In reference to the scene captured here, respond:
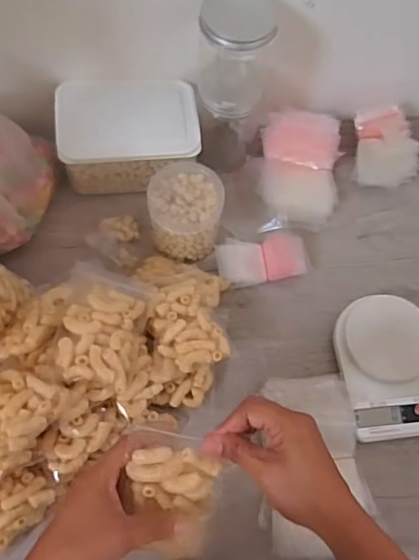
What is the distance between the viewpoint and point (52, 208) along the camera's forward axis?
0.786 metres

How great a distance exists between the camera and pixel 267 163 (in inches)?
31.92

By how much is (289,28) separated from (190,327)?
388mm

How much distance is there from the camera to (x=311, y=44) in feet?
2.417

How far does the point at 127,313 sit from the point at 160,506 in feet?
0.782

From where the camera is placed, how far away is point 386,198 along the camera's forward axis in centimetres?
81.9

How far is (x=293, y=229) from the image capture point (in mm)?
769

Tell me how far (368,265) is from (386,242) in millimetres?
46

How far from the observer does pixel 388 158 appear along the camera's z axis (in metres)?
0.784

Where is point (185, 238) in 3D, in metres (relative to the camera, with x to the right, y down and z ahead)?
(-0.030, -0.050, 0.705)

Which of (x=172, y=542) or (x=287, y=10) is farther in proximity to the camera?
(x=287, y=10)

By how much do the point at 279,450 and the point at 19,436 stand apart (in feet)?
0.855

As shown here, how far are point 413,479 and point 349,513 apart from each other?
30.9cm

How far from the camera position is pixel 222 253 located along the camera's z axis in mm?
754

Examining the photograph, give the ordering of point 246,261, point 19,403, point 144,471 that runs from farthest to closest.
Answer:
point 246,261 > point 19,403 > point 144,471

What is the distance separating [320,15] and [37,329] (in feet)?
1.663

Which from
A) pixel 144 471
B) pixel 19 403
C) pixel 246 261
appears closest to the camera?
pixel 144 471

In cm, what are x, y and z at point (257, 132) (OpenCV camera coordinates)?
(6.8, -20.7, 81.5)

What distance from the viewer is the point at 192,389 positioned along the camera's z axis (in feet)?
2.172

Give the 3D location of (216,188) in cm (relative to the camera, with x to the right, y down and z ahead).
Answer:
(0.8, -11.3, 71.3)

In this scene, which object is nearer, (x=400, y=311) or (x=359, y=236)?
(x=400, y=311)

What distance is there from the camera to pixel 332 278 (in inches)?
30.21
